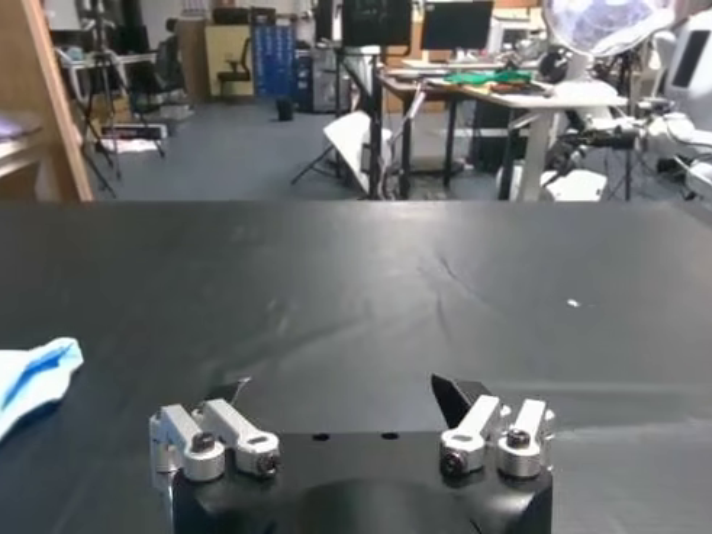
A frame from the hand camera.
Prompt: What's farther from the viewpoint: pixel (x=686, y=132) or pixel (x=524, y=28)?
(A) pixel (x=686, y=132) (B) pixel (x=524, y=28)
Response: B

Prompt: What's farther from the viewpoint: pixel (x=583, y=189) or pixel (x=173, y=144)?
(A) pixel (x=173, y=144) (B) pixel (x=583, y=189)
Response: A

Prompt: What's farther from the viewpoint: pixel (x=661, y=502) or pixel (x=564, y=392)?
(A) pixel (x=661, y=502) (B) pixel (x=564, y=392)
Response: B

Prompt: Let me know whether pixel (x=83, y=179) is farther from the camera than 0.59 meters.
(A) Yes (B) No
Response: A

